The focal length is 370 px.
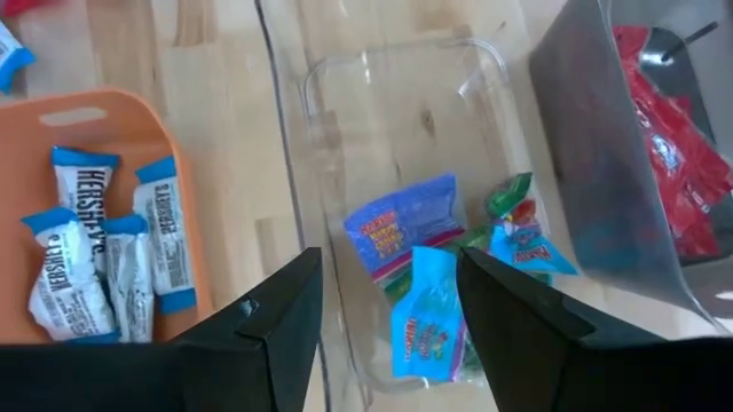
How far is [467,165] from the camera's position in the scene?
0.837 ft

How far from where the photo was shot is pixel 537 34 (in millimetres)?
271

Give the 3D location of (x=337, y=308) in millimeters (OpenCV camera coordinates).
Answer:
(-18, 67, 238)

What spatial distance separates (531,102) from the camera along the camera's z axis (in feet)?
0.865

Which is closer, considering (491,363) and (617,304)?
(491,363)

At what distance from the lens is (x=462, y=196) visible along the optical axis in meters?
0.251

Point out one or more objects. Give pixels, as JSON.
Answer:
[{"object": "clear bin", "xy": [401, 69]}]

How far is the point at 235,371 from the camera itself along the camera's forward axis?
0.045m

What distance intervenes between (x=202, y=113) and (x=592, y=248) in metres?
0.266

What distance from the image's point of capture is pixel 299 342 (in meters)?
0.076

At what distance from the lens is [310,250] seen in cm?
10.1

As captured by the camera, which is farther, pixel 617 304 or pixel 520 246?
pixel 617 304

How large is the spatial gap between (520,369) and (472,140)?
204 millimetres

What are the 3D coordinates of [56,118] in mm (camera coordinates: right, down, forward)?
(-167, -46, 200)

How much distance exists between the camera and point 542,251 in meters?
0.204

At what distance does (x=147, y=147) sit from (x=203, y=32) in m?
0.089

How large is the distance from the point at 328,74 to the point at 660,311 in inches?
10.94

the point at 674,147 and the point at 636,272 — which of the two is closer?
the point at 636,272
